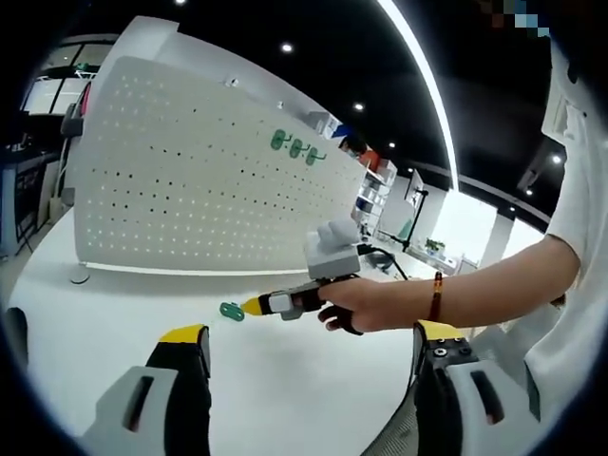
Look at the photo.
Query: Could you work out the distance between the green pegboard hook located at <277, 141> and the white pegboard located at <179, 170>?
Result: 0.204 m
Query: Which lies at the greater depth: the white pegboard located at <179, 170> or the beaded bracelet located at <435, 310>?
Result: The white pegboard
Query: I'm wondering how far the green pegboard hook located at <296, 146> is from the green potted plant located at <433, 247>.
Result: 3.918 m
